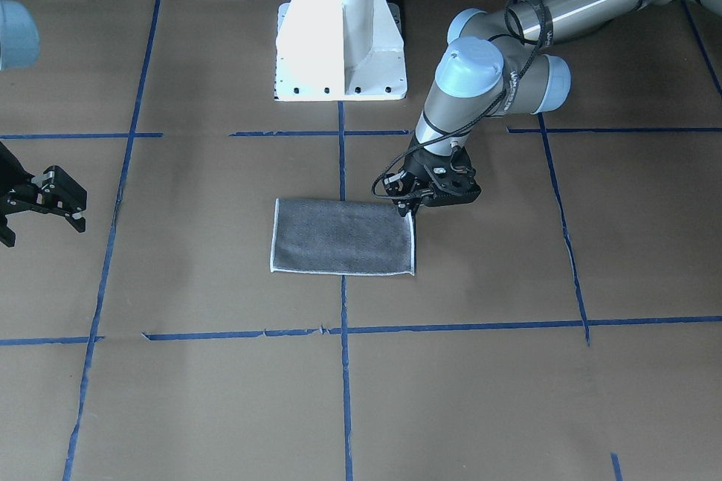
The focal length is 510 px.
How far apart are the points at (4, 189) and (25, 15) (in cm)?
20.5
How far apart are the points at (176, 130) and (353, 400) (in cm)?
61.1
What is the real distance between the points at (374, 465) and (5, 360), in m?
0.590
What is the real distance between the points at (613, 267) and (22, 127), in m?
1.119
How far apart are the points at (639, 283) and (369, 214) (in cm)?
48.4
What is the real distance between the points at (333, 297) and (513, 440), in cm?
35.9
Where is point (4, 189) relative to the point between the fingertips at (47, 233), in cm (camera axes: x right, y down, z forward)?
2.6, -4.1, -11.3
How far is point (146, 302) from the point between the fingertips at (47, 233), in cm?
20.3
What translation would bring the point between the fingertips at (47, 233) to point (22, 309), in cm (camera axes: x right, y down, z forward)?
-13.9, 11.1, 15.4
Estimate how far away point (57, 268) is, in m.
0.855
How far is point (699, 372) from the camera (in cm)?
83.2
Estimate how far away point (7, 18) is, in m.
0.571
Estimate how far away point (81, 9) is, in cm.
109.6
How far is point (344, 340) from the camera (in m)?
0.828
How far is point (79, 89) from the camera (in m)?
1.011
